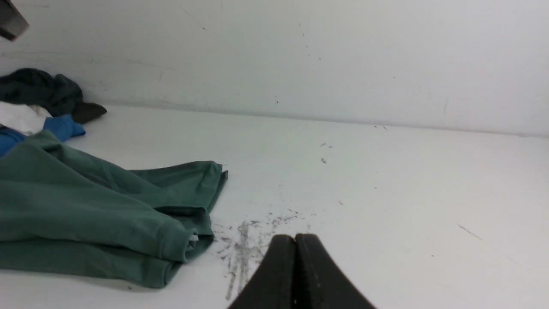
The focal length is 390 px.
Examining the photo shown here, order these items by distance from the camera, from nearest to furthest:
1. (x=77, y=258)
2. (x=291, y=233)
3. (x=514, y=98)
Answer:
1. (x=77, y=258)
2. (x=291, y=233)
3. (x=514, y=98)

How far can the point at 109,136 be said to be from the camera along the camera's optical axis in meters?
0.762

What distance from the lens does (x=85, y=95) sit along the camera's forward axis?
3.107 ft

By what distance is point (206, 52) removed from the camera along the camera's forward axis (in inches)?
32.66

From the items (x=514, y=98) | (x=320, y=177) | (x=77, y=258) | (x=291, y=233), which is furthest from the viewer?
(x=514, y=98)

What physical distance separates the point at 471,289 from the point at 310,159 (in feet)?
1.096

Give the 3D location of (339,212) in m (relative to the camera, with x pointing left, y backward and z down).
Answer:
(-0.077, -0.523, 0.068)

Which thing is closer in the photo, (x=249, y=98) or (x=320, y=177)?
(x=320, y=177)

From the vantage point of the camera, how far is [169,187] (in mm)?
537

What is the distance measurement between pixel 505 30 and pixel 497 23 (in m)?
0.019

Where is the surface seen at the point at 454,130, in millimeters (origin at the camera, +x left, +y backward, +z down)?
(-352, -802, -64)

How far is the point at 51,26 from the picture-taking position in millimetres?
869

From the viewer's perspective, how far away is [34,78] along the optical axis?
2.799 ft

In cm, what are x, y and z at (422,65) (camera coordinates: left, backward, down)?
(-27.0, -75.4, -18.6)

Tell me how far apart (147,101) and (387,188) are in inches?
24.05

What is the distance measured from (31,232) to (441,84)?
712 millimetres

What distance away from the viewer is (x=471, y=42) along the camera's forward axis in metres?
0.718

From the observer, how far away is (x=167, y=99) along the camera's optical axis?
906 millimetres

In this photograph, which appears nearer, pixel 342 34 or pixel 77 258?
pixel 77 258

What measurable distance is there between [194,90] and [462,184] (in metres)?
0.586

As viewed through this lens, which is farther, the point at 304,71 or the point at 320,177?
the point at 304,71

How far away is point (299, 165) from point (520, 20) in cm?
46.7

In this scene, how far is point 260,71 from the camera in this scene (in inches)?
32.47
